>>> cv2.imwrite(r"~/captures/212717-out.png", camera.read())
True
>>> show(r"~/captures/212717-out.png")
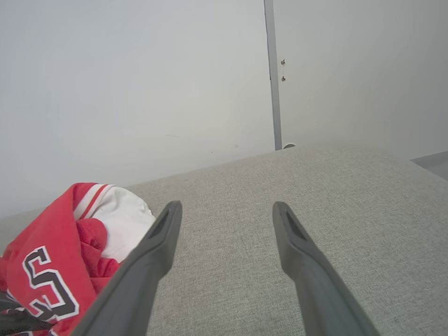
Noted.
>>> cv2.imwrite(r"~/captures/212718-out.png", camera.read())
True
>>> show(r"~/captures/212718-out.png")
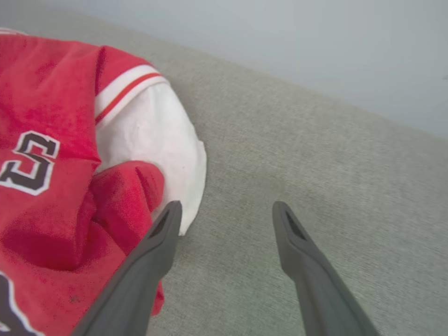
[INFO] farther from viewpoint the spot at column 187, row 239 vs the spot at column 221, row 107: The spot at column 221, row 107.
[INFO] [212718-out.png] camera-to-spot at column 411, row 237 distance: 0.20 meters.
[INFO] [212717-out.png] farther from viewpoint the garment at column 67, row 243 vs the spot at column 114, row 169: The spot at column 114, row 169.
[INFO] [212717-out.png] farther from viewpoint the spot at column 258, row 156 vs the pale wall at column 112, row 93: The pale wall at column 112, row 93.
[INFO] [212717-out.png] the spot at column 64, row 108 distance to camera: 0.47 meters.
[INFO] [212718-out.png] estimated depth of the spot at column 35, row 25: 0.27 meters.
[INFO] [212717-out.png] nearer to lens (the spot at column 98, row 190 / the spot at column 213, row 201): The spot at column 98, row 190.
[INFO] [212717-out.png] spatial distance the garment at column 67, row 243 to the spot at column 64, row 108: 0.40 meters.
